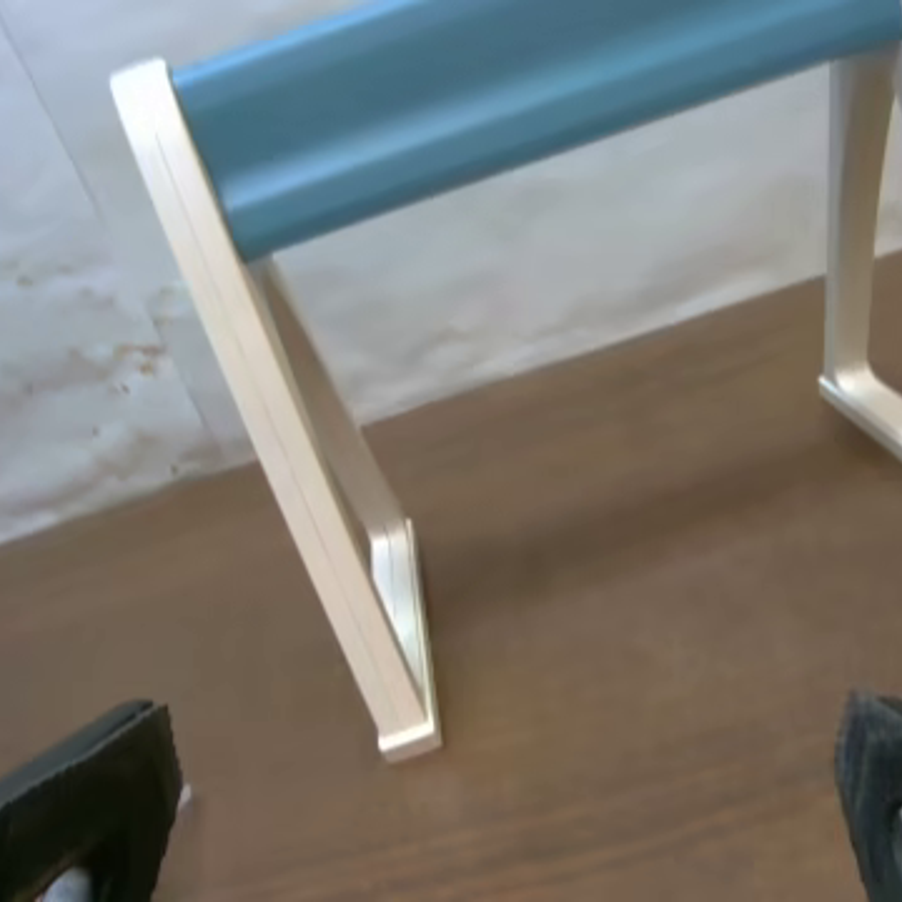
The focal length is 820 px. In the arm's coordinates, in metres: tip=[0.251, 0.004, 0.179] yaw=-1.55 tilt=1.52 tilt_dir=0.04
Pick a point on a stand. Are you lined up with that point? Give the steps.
Stand: at (514, 88)
Spot straight below the gripper: below the image
Offset right in the image: about 0.006 m
Offset up in the image: about 0.253 m
Image right, in the arm's axes = (cos(yaw), sin(yaw)) = (cos(-1.55), sin(-1.55)) = (0.021, -1.000)
Image up, in the arm's axes = (-sin(yaw), cos(yaw)) = (1.000, 0.021)
Move = offset right * image right + offset up * image up = 0.006 * (0.021, -1.000) + 0.253 * (1.000, 0.021) = (0.253, -0.001) m
Target = tip + move = (0.251, 0.004) + (0.253, -0.001) = (0.504, 0.003) m
Length of the move = sqrt(0.253^2 + (-0.001)^2) = 0.253 m
Lined up (within 0.02 m)? 0.253 >= 0.02, so no
